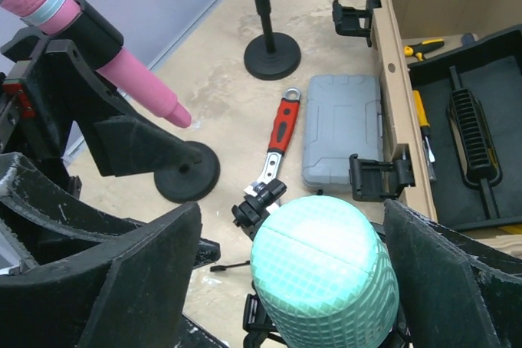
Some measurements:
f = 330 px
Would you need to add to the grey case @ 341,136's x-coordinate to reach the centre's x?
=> no
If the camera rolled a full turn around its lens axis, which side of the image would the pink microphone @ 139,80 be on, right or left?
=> left
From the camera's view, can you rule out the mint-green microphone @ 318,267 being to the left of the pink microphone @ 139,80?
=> yes
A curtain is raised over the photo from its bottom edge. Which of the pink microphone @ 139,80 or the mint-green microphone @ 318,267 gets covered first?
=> the mint-green microphone
